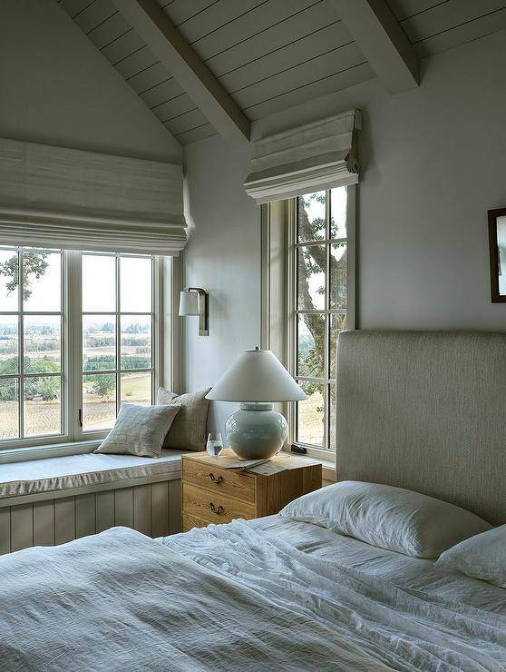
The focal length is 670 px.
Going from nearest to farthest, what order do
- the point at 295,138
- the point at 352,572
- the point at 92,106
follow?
the point at 352,572
the point at 295,138
the point at 92,106

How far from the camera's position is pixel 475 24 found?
2.63m

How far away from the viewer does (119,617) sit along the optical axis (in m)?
1.76

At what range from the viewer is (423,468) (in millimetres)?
2762

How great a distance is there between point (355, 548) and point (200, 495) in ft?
4.03

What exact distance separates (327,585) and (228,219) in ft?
8.26

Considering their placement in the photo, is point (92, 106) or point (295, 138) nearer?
point (295, 138)

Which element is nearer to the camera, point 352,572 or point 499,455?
point 352,572

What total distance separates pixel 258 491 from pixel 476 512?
98cm

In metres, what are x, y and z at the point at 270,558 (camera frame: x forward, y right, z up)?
(2.27, 0.06, -0.75)

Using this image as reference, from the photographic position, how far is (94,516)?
3.61m

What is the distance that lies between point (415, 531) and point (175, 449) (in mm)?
2177

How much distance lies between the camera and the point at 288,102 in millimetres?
3539

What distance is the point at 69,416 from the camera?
4.17 meters

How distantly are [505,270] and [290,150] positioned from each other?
1.39 metres

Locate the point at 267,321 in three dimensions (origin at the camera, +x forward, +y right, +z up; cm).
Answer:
(376, 8, 8)

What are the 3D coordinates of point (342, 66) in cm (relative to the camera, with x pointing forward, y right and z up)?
(315, 42, 127)

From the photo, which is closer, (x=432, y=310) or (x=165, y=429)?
(x=432, y=310)

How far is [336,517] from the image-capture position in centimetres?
256

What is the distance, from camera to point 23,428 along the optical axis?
402 cm

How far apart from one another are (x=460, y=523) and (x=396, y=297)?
42.1 inches

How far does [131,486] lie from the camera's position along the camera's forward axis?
146 inches

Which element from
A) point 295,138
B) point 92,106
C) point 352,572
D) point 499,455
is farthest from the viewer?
point 92,106
